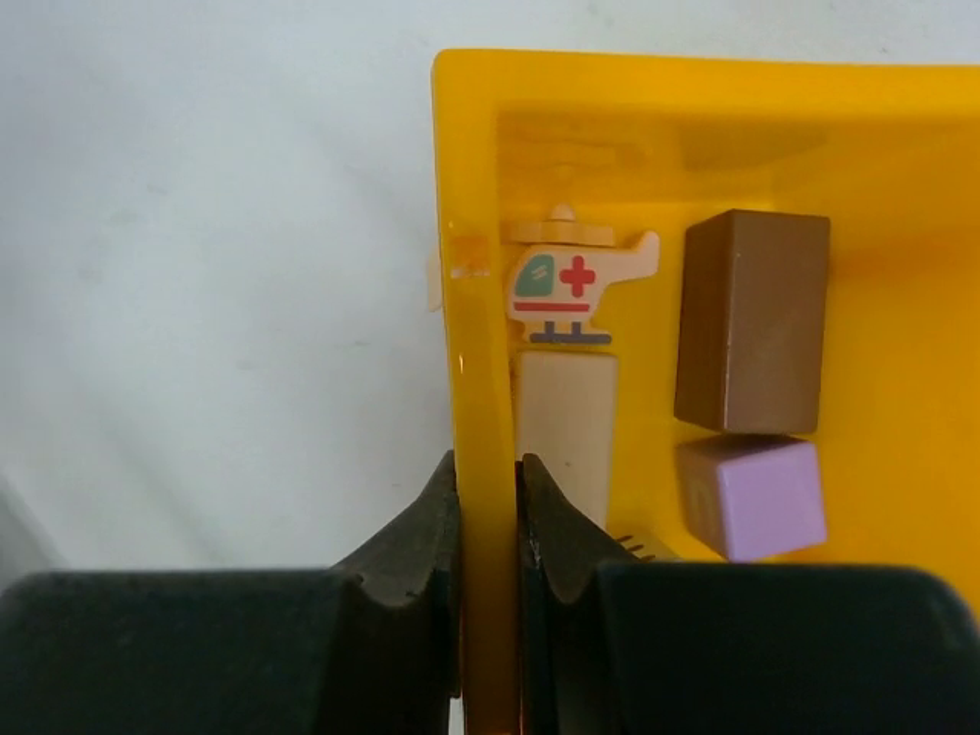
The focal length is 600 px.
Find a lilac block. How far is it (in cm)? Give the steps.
Pixel: (751, 489)
Edges: (685, 505), (819, 486)
Size in pixels = sqrt((819 - 685)^2 + (505 - 486)^2) = 135 px
Physical size: about 3.9 cm
Distance = focal length * physical size / size in pixels = 600 * 3.9 / 135 = 17.3 cm
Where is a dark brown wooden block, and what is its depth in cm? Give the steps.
Pixel: (751, 348)
Edges: (745, 431), (759, 211)
Size in pixels = sqrt((759 - 745)^2 + (431 - 211)^2) = 220 px
Physical size: about 6.2 cm
Distance = focal length * physical size / size in pixels = 600 * 6.2 / 220 = 16.9 cm
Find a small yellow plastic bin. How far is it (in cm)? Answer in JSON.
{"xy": [651, 144], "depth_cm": 12.7}
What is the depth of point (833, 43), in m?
0.200
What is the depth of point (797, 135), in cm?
12.4
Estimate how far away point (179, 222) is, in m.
0.273
